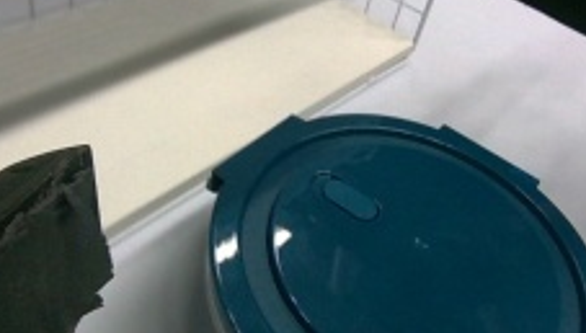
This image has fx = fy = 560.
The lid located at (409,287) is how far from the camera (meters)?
About 0.186 meters.
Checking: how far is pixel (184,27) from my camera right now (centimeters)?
Close to 36.5 centimeters.
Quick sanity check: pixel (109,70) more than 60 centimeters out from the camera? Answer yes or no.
No.
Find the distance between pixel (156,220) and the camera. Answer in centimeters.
Pixel (156,220) sits about 27.3 centimeters away.
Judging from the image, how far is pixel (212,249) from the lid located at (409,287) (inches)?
Close to 2.6 inches.
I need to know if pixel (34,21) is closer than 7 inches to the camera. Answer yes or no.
No.
